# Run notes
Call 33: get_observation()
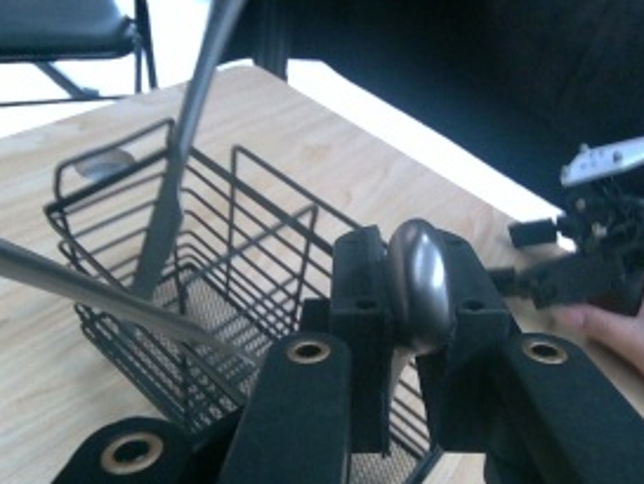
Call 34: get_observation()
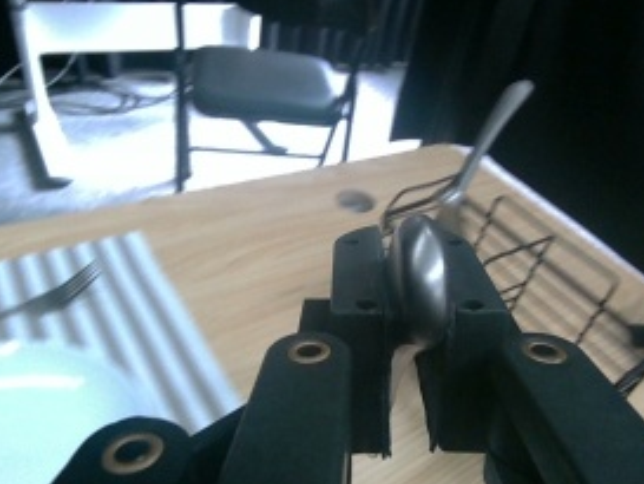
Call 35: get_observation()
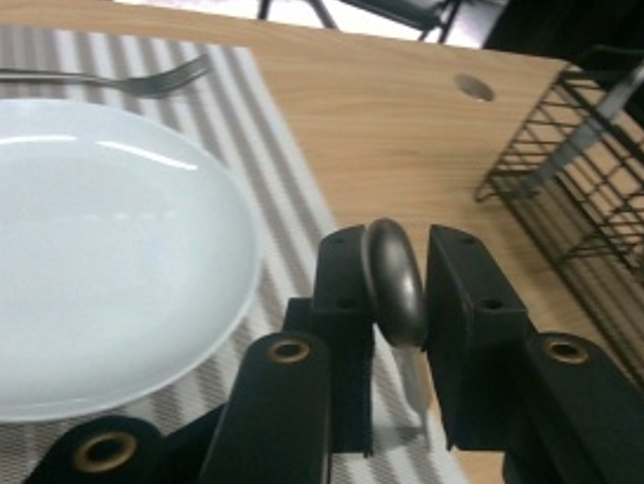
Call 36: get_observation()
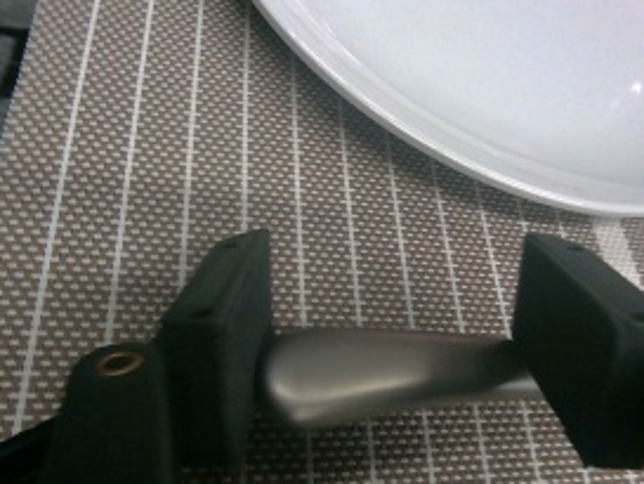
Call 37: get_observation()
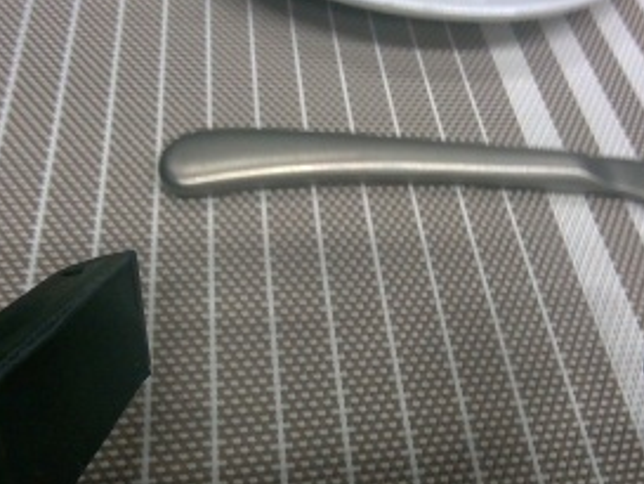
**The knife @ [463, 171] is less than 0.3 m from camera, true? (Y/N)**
Y

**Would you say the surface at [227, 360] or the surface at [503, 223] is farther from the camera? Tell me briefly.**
The surface at [503, 223], it's more distant.

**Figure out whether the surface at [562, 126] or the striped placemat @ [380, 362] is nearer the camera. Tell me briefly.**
The striped placemat @ [380, 362] sits closer.

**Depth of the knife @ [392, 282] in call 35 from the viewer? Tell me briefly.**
Estimated at 0.08 m.

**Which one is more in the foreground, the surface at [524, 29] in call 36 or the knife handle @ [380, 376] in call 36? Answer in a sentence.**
It looks like the knife handle @ [380, 376] in call 36 is nearer.

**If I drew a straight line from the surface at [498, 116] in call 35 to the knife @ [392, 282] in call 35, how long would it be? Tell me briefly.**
Around 0.50 m, point to point.

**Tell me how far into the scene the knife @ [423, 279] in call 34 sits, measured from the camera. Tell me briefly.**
It's roughly 0.08 m from the lens.

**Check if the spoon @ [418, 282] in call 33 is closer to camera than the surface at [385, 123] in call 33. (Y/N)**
Y

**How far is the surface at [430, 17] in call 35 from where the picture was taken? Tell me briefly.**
It's 1.14 m away.

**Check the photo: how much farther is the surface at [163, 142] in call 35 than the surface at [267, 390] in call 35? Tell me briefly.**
About 0.27 m.

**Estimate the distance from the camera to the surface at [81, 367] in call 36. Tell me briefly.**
About 0.06 m.

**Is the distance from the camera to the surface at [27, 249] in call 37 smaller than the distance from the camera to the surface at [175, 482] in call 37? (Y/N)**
N

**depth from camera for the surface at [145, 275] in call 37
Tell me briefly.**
About 0.12 m from the camera.

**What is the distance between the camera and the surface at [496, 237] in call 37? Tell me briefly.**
That's 0.13 m.

